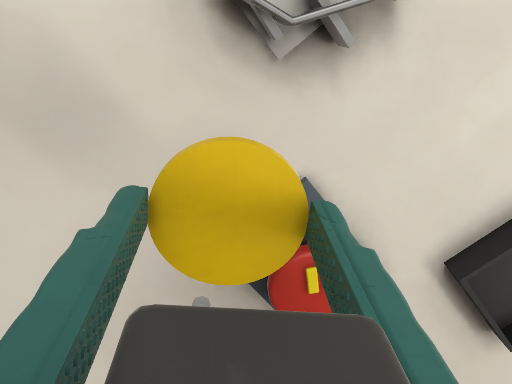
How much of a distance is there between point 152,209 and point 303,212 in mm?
61

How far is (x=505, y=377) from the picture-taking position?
407mm

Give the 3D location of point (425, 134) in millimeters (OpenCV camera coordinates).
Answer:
(125, -42, 303)

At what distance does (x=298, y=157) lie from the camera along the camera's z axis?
0.30 metres

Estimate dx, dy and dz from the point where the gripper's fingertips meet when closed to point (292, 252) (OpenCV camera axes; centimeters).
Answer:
(2.7, 1.8, 0.8)

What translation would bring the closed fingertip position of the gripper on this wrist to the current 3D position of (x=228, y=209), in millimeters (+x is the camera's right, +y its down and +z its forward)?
(0, -1, -2)

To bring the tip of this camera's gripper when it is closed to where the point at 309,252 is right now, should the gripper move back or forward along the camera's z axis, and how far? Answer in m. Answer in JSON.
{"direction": "forward", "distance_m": 0.122}

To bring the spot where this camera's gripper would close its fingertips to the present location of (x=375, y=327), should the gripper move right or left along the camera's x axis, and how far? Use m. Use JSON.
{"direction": "right", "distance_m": 0.025}

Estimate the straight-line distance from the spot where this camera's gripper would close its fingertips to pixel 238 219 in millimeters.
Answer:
5

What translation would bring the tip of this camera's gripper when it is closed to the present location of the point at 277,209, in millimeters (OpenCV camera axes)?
(20, -1, 0)

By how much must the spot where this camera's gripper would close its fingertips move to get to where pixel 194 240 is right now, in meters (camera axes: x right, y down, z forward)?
(-0.015, 0.012, 0.003)

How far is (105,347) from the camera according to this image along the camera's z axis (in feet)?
1.18

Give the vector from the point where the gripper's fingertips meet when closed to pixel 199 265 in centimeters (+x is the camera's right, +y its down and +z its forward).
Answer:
(-1.3, 2.3, 0.8)

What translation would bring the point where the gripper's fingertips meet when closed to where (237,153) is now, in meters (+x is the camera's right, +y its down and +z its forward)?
(0.004, -0.023, -0.011)

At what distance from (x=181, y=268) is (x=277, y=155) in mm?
64

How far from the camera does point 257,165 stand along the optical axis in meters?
0.16

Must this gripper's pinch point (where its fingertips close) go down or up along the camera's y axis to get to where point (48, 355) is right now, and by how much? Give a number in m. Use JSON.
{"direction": "down", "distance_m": 0.024}

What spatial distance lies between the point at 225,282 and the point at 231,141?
0.06 metres

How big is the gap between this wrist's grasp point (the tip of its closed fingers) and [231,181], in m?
0.01

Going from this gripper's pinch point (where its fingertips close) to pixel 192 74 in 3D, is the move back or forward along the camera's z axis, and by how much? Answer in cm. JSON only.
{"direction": "forward", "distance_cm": 10.7}
